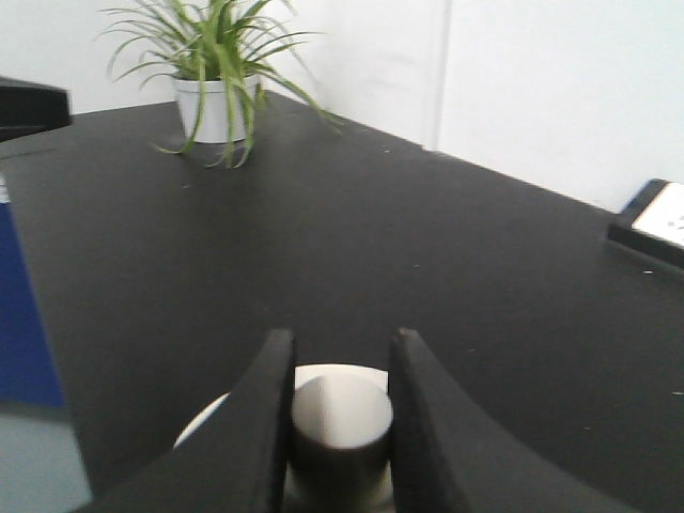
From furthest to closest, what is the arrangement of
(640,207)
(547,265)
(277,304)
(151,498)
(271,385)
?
(640,207)
(547,265)
(277,304)
(271,385)
(151,498)

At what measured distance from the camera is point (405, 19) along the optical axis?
1051 millimetres

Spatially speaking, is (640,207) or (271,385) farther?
(640,207)

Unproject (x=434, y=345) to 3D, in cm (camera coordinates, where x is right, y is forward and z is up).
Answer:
(9.3, 50.9, -10.3)

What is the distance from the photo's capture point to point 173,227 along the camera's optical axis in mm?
753

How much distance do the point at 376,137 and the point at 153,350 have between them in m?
0.77

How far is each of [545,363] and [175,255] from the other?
45.4 centimetres

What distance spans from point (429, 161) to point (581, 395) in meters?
0.63

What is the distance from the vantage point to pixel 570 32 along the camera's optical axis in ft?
2.51

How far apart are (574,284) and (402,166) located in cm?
44.9

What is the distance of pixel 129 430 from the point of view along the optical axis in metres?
0.42

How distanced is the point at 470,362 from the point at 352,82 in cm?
91.7

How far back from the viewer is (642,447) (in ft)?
1.30

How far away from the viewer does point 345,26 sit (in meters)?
1.22

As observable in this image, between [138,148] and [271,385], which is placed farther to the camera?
[138,148]

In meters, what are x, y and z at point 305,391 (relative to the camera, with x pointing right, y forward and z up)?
(-0.007, 0.111, -0.032)

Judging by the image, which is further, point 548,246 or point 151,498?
point 548,246

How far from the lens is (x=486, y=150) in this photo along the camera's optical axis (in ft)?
3.16

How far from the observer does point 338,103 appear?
132.8 cm

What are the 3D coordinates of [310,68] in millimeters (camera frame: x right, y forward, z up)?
(-74, 1392, 454)

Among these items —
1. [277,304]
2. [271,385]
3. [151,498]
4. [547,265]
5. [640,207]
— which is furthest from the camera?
[640,207]

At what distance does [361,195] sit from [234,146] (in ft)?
1.19

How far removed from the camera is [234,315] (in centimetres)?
55.7
